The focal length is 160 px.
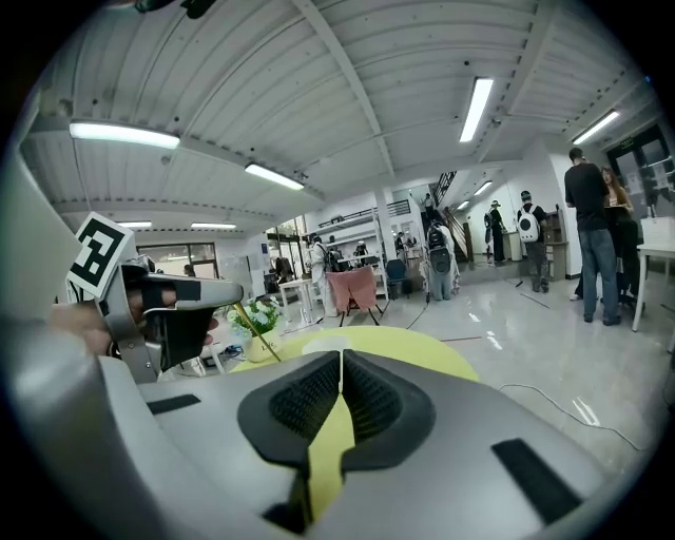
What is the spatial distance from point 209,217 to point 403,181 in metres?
5.24

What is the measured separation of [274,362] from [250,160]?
312.1cm

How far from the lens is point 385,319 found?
94.36 inches

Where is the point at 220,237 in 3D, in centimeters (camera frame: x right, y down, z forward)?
(-445.3, -128.3, 504.4)

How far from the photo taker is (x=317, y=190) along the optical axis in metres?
3.97

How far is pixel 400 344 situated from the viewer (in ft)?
1.39

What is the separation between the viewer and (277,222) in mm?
4898

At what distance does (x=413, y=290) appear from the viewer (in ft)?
11.58

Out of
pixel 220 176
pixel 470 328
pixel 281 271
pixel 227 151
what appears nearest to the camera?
pixel 470 328

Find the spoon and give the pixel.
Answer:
(256,333)

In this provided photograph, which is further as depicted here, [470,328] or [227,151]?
[227,151]

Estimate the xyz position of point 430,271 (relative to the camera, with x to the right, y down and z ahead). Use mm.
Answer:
(1618, -15, 2667)

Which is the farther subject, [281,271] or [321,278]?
[281,271]

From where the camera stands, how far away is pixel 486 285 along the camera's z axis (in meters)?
2.68

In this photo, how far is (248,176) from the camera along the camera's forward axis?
2.63 m

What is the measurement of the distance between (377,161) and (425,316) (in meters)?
3.20

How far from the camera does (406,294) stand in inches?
136.69

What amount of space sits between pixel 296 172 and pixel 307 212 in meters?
1.68
